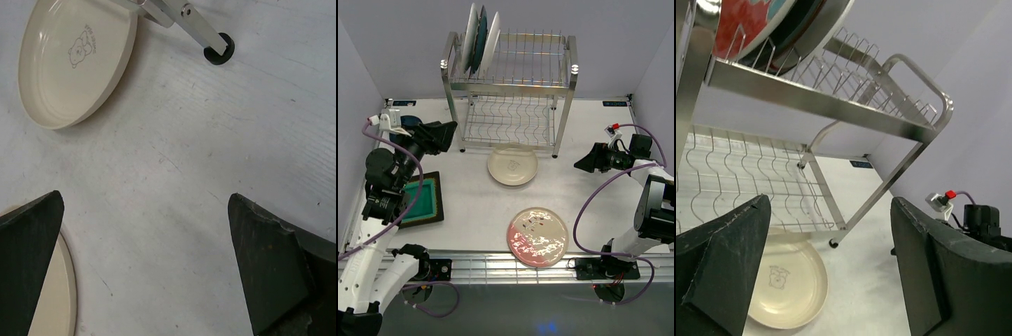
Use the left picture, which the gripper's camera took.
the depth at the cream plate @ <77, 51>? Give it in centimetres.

34.2 cm.

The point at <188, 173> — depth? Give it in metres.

0.242 m.

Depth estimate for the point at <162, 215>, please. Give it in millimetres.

253 mm.

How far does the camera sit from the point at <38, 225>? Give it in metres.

0.119 m.

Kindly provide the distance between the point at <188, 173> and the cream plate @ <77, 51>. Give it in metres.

0.210 m.

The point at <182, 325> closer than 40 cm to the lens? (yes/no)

Yes.

